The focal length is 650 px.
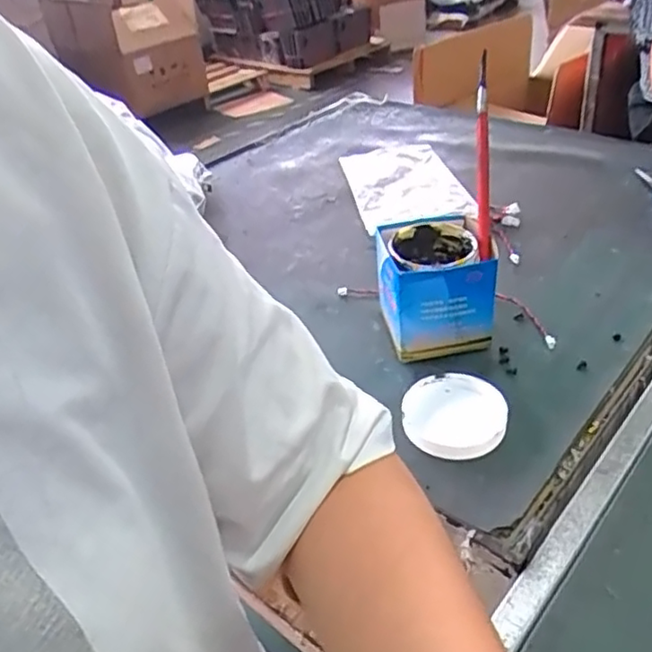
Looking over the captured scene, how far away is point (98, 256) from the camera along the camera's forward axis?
22.6cm

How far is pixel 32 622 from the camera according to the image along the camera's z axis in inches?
7.54

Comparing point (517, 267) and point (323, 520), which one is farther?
point (517, 267)

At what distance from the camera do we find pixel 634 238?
78.0cm

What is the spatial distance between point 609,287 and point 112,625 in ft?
2.035

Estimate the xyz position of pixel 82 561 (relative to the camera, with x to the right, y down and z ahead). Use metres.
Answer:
(-0.079, 0.077, 0.213)

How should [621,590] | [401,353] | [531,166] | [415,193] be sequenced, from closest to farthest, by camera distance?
[621,590]
[401,353]
[415,193]
[531,166]

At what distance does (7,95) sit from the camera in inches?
8.33

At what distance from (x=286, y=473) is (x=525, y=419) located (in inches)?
12.62

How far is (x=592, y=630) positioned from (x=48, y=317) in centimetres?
36.4

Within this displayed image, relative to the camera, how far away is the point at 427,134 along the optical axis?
1109 millimetres

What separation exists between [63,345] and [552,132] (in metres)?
0.997

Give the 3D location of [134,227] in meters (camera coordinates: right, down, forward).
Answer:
(-0.070, -0.036, 0.236)

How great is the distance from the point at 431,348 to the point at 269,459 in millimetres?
347

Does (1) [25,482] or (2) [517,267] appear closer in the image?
(1) [25,482]

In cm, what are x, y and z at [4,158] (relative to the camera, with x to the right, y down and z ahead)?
(-10.3, -5.4, 20.7)

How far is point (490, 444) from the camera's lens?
512 mm

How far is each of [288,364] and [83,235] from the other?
4.82 inches

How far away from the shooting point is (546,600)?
0.417m

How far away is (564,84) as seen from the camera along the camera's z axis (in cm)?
185.5

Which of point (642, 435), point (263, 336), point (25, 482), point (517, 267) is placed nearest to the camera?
point (25, 482)

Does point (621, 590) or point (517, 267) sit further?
point (517, 267)

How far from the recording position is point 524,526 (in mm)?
471
